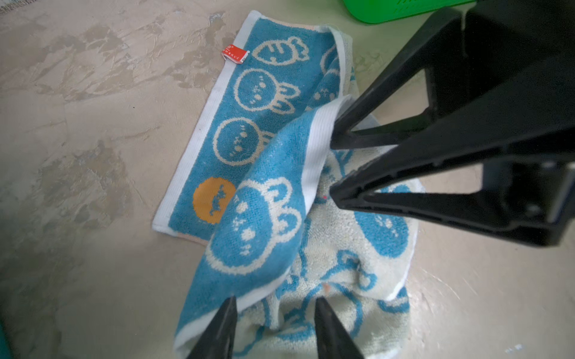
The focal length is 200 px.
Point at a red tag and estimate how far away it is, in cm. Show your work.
Pixel: (234, 55)
Edges: (225, 48), (245, 59)
Apparent span = √((245 − 225)² + (59 − 48)²) = 23 px
Actual span ≈ 2.6 cm
Depth = focal length × actual span / apparent span = 200 × 2.6 / 23 = 22.6 cm
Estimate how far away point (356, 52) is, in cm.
24.0
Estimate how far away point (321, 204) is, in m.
0.151
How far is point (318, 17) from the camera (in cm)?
25.5
